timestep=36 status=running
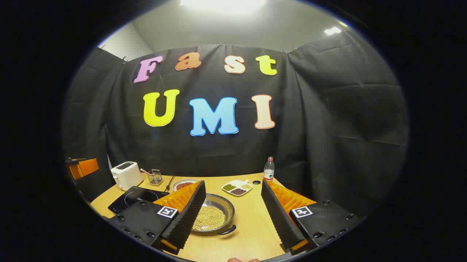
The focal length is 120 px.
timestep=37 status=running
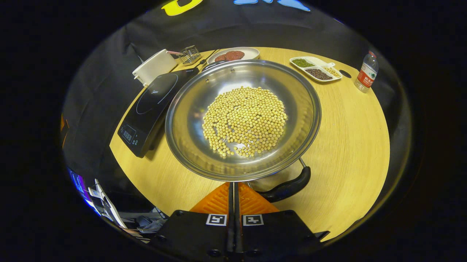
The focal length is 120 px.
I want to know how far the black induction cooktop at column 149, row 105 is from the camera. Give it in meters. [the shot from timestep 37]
The black induction cooktop at column 149, row 105 is at a depth of 0.29 meters.
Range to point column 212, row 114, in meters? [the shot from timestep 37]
Along the camera's viewing axis, point column 212, row 114 is 0.23 meters out.
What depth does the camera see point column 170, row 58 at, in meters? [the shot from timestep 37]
The camera depth at point column 170, row 58 is 0.44 meters.
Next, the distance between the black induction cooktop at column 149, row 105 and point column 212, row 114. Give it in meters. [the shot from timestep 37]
Measured in 3D, the distance from the black induction cooktop at column 149, row 105 to point column 212, row 114 is 0.23 meters.
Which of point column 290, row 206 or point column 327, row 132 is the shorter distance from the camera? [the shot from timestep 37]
Between point column 290, row 206 and point column 327, row 132, the lens is nearest to point column 290, row 206.
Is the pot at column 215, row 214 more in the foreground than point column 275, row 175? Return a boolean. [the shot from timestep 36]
true
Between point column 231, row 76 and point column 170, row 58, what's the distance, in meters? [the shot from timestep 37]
Measured in 3D, the distance from point column 231, row 76 to point column 170, row 58 is 0.52 meters.
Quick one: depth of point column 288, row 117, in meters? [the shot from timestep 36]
The estimated depth of point column 288, row 117 from the camera is 0.88 meters.
